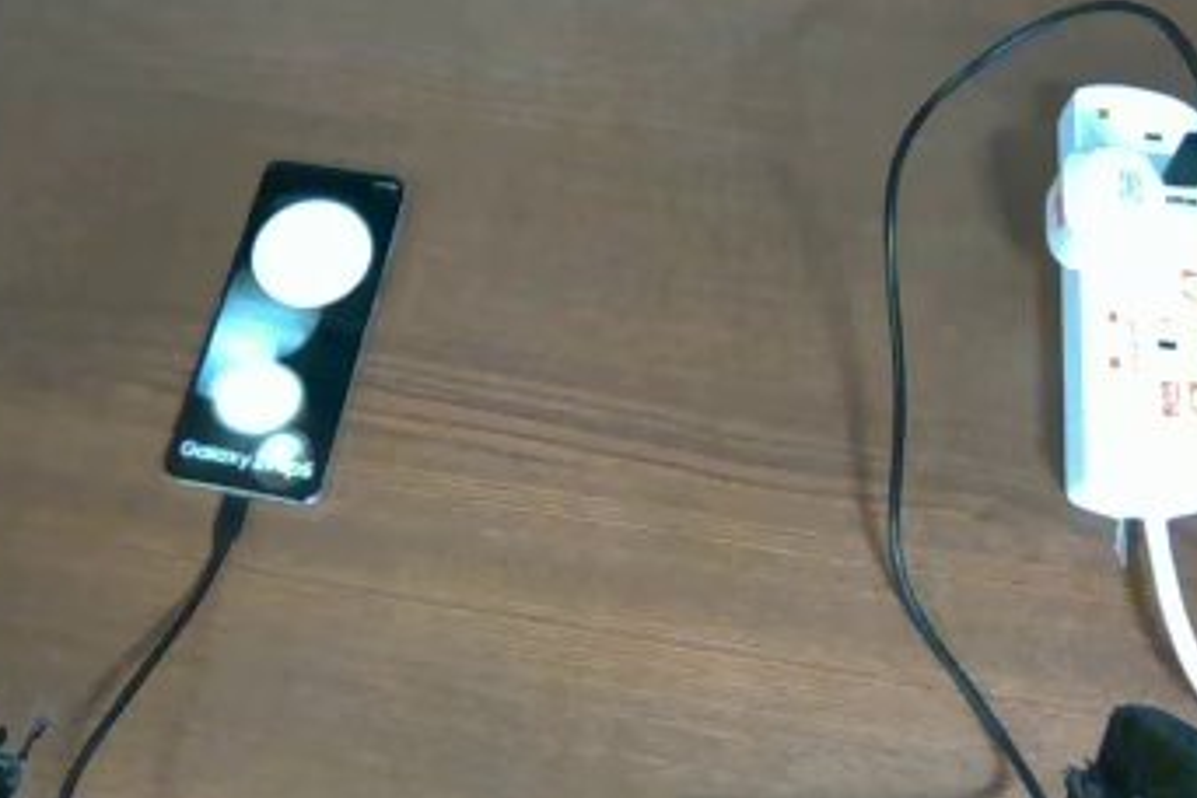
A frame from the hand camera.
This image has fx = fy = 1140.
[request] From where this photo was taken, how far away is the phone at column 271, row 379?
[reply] 50.8 cm
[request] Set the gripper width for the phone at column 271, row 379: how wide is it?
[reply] 6.9 cm
